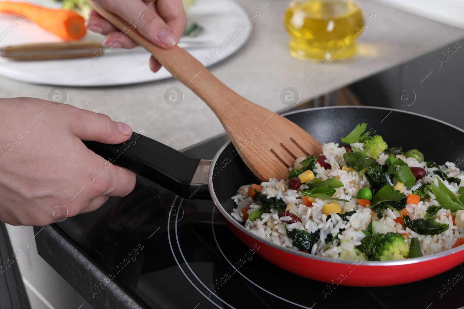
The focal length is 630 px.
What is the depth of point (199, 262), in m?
0.566
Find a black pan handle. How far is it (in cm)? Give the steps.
Position in the image: (159, 164)
Endpoints: (83, 141), (207, 183)
Size in pixels = √((207 − 83)² + (183 − 141)²) = 131 px
True size ≈ 12.3 cm
Distance = focal length × true size / size in pixels = 630 × 12.3 / 131 = 59.2 cm
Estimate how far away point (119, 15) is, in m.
0.724
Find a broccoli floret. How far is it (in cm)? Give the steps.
Position in the image: (384, 247)
Endpoints: (357, 246), (409, 248)
Size in pixels = √((409 − 357)² + (248 − 246)²) = 52 px
True size ≈ 4.2 cm
Distance = focal length × true size / size in pixels = 630 × 4.2 / 52 = 50.9 cm
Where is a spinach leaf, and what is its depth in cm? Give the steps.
Position in the image: (424, 225)
Endpoints: (402, 222), (447, 229)
Size in pixels = √((447 − 402)² + (229 − 222)²) = 46 px
True size ≈ 3.9 cm
Distance = focal length × true size / size in pixels = 630 × 3.9 / 46 = 53.4 cm
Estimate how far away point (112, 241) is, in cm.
59.3
